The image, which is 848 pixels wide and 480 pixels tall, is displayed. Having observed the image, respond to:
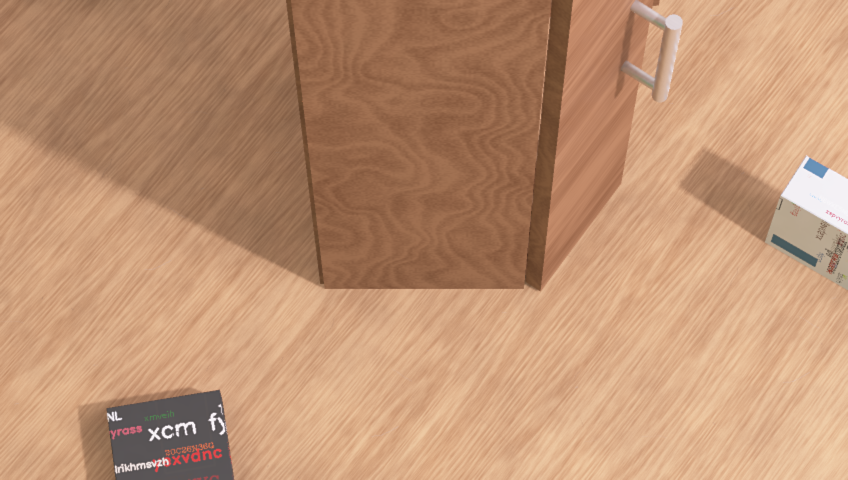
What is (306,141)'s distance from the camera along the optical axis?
1.628m

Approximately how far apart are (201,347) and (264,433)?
0.275 feet

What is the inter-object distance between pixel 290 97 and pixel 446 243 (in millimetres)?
223

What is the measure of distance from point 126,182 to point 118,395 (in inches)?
6.85

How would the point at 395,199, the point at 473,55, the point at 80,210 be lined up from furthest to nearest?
the point at 80,210 → the point at 395,199 → the point at 473,55

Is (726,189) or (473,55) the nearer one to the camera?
(473,55)

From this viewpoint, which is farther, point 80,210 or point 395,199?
point 80,210

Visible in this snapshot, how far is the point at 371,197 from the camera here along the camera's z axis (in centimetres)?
170.5

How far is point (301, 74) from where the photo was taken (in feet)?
5.003

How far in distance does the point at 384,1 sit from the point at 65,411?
54.0cm

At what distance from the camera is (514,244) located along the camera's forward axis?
70.28 inches

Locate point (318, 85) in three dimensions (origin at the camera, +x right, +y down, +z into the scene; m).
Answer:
(-0.066, -0.097, 1.539)

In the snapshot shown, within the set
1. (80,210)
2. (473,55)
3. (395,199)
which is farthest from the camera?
(80,210)

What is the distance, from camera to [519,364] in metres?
1.847

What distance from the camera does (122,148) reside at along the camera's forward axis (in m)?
1.915

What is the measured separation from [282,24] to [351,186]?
306 millimetres

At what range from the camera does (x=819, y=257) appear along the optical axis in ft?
6.062

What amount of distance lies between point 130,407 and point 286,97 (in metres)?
0.287

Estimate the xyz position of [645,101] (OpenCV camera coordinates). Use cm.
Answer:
(17.4, -10.9, 192.8)

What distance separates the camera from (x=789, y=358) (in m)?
1.847

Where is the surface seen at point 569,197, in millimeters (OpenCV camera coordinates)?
(104, -30, 1753)

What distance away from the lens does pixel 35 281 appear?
187.3cm
